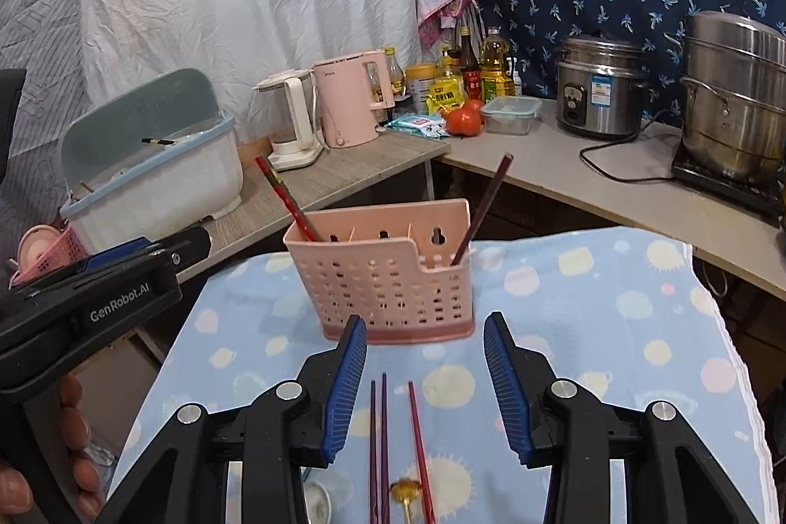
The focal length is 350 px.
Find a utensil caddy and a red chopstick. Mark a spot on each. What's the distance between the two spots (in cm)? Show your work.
Utensil caddy: at (387, 275), depth ≈ 33.5 cm
Red chopstick: at (289, 199), depth ≈ 35.7 cm
Gap in the image plane ≈ 13.6 cm
Depth gap = 35.7 − 33.5 = 2.2 cm
Distance = √(gap in the image plane² + depth gap²) = √(13.6² + 2.2²) = 13.8 cm
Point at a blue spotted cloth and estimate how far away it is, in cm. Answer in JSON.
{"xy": [618, 311], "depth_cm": 36.4}
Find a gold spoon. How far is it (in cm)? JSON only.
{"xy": [409, 518], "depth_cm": 22.4}
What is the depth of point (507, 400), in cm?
8.6
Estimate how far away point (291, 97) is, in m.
0.685
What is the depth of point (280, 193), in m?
0.350
